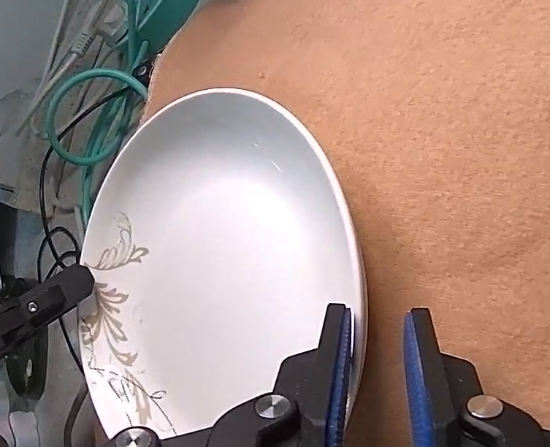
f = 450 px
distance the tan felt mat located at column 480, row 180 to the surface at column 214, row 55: 16cm.
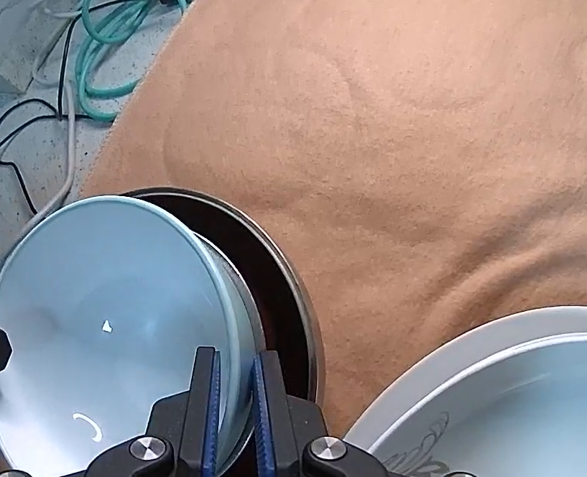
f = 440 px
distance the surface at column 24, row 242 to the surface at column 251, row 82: 17cm.
